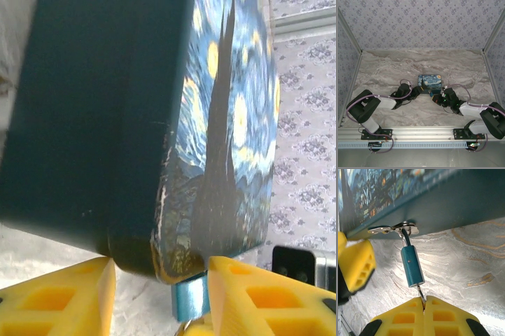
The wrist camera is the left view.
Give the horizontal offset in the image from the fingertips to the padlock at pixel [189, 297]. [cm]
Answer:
1.6 centimetres right.
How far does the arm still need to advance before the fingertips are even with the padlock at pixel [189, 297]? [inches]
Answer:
~1.0 inches.
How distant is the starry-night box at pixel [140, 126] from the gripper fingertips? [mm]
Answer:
~51 millimetres.
